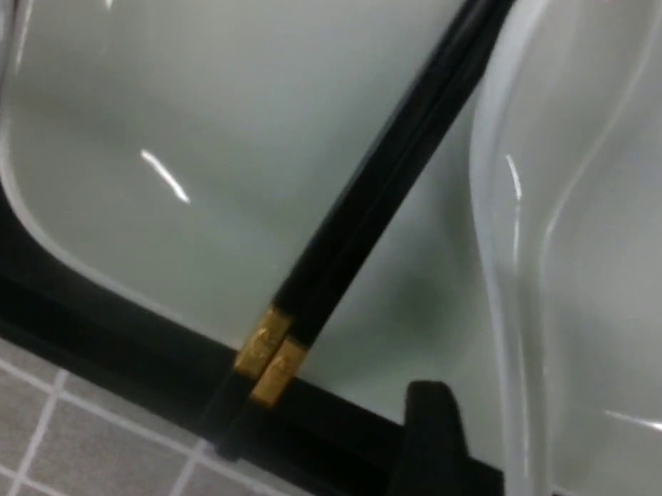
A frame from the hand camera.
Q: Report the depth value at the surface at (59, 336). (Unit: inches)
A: 7.4
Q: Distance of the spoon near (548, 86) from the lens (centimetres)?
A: 14.9
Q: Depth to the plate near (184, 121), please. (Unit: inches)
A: 6.4
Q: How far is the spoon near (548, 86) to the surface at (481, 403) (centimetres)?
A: 8.6
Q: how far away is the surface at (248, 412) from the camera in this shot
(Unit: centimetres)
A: 16.5
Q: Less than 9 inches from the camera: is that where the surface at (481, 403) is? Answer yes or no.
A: yes
